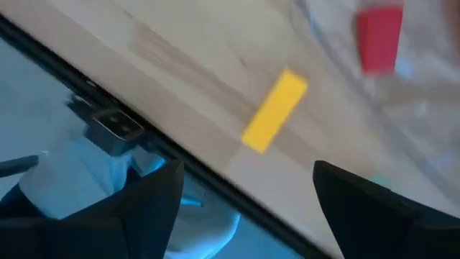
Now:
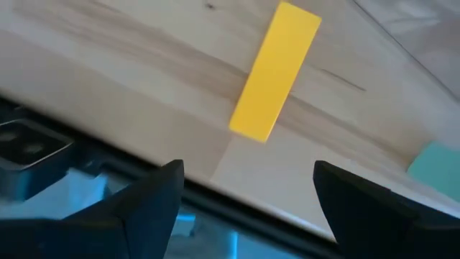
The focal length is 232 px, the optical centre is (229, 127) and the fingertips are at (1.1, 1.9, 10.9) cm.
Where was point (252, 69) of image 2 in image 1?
[260, 106]
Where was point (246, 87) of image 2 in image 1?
[254, 116]
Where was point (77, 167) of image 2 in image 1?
[140, 145]
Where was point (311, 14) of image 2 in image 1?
[301, 82]
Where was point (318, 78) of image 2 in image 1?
[304, 119]
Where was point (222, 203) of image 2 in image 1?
[228, 189]
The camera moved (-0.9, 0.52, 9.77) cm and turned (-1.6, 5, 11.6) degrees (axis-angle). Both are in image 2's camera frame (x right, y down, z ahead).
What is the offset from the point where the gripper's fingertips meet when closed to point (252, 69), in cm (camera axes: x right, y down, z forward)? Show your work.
In image 1: (260, 106)
Lens distortion: small
Corrected for the turn = (260, 106) rotated by (1.6, -5, -11.6) degrees = (234, 96)
Parallax in y = 96 − 69 = 27 px
Pixels from centre = 96 − 127 = -31 px
Depth = (focal length × move down − pixels from centre × move ahead) / parallax = (232 × 0.52 − (-31) × 9.77) / 27 = (120.64 − (-302.87)) / 27 = 423.51 / 27 = 15.7 cm
Right of the camera = (x − centre x) × depth / focal length = (252 − 229) × 15.7 / 232 = 1.6 cm
Down from the camera = (y − centre y) × depth / focal length = (69 − 127) × 15.7 / 232 = -3.9 cm
Offset = (right, down, depth) − fingertips = (1.6, -3.9, 15.7) − (1.1, 1.9, 10.9) = (0.5, -5.8, 4.8) cm
Between the fingers? no
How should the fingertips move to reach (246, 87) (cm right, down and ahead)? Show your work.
In image 1: (254, 116)
Lens distortion: small
Corrected for the turn = (254, 116) rotated by (1.6, -5, -11.6) degrees = (230, 107)
Parallax in y = 107 − 87 = 20 px
Pixels from centre = 107 − 127 = -20 px
Depth = (focal length × move down − pixels from centre × move ahead) / parallax = (232 × 0.52 − (-20) × 9.77) / 20 = (120.64 − (-195.4)) / 20 = 316.04 / 20 = 15.8 cm
Right of the camera = (x − centre x) × depth / focal length = (246 − 229) × 15.8 / 232 = 1.2 cm
Down from the camera = (y − centre y) × depth / focal length = (87 − 127) × 15.8 / 232 = -2.7 cm
Offset = (right, down, depth) − fingertips = (1.2, -2.7, 15.8) − (1.1, 1.9, 10.9) = (0.1, -4.6, 4.9) cm
Between the fingers? no
